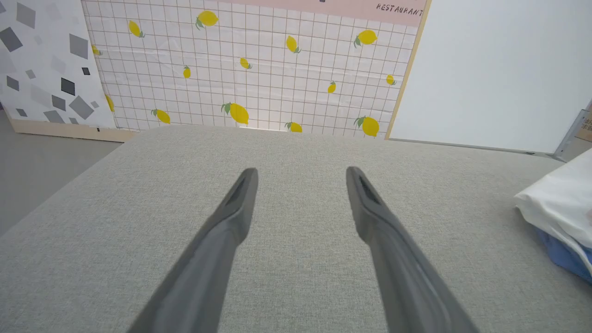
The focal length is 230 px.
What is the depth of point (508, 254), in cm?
25.8
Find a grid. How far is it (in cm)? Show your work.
Location: (278, 89)
Endpoints: (97, 63), (404, 72)
Span in pixels = √((404 - 97)² + (72 - 63)²) = 307 px
Physical span ≈ 125.5 cm
Distance = focal length × physical span / span in pixels = 230 × 125.5 / 307 = 94.0 cm
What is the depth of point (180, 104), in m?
0.99
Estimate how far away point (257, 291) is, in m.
0.21
